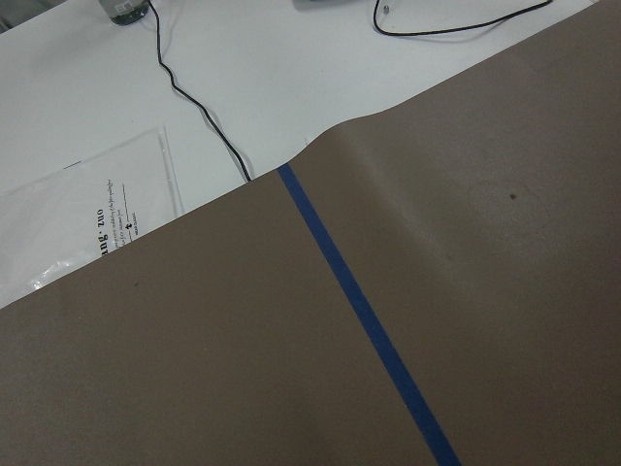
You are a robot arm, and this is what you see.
The nearer to the camera, of the surface at x=420, y=33 and the surface at x=604, y=140, is the surface at x=604, y=140.
The camera is separated from the surface at x=341, y=285 by 288 mm.
From where the picture was taken, the surface at x=544, y=69 is about 338 mm away.
The nearer to the camera, of the surface at x=522, y=276 and the surface at x=616, y=448, is the surface at x=616, y=448.
